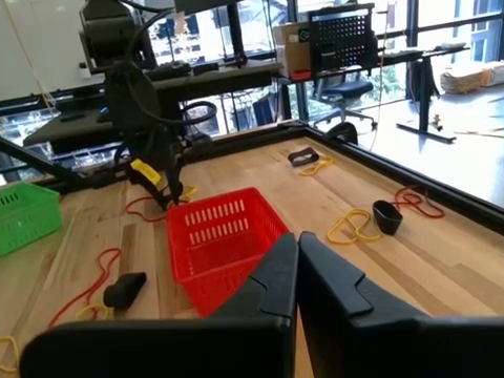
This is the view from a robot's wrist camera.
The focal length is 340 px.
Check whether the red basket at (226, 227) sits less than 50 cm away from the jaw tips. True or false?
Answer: true
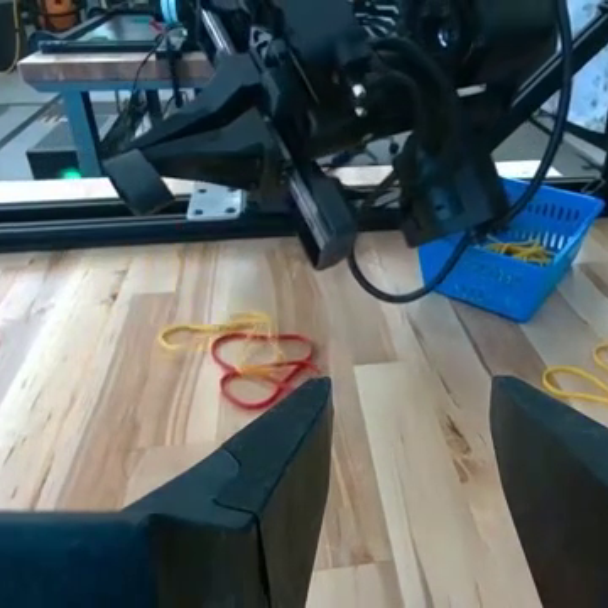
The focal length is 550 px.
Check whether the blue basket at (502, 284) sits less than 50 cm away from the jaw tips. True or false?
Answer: true
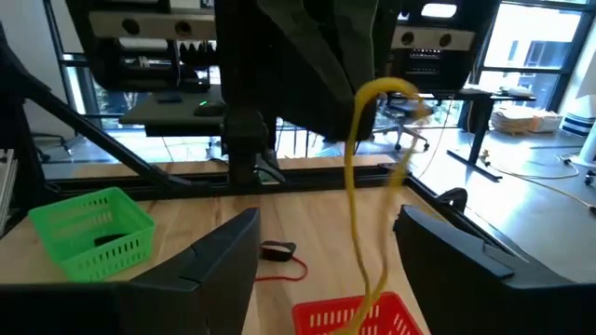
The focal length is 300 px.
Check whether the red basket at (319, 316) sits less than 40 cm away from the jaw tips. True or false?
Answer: true
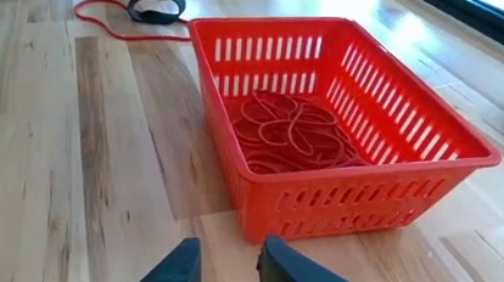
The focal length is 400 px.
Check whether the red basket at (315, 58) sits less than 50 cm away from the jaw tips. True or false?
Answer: true
